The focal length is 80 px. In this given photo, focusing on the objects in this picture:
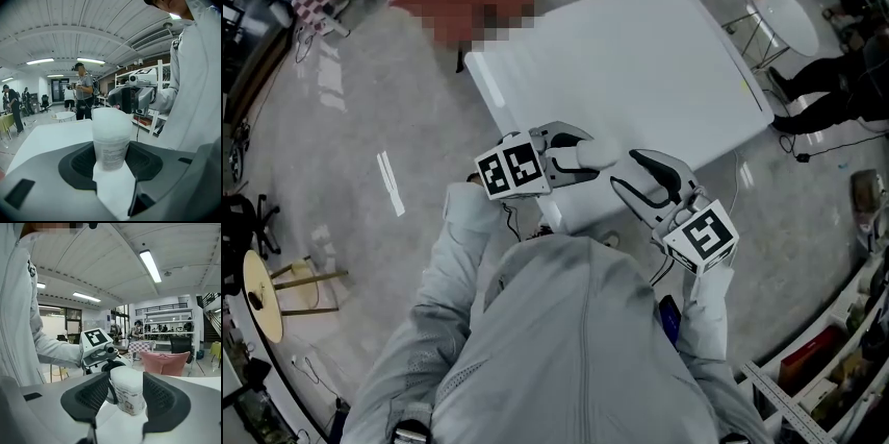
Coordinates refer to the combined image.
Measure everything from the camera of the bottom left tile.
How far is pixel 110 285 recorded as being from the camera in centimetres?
302.1

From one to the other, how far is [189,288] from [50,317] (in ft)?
22.620

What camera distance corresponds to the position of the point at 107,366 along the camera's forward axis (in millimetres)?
208

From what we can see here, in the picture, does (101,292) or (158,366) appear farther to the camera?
(101,292)

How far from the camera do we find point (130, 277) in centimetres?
239.3

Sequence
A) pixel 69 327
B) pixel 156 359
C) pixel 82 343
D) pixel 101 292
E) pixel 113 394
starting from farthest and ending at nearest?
1. pixel 69 327
2. pixel 101 292
3. pixel 156 359
4. pixel 82 343
5. pixel 113 394

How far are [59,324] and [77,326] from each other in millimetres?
1073

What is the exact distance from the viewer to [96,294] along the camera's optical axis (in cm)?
370.9

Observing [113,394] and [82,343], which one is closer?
[113,394]

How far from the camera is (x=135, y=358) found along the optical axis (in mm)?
3100

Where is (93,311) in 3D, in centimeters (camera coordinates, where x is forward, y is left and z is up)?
(555.7, 117.6, 155.4)

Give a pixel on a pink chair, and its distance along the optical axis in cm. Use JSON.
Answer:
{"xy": [165, 361], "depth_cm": 79.4}

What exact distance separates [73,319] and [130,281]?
3.939 m

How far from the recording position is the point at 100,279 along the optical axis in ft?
8.564

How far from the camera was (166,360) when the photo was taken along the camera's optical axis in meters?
0.784

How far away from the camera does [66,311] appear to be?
4.558 m

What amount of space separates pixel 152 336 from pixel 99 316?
3.880 meters

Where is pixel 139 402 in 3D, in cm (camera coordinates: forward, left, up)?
(10.9, -4.5, -12.3)
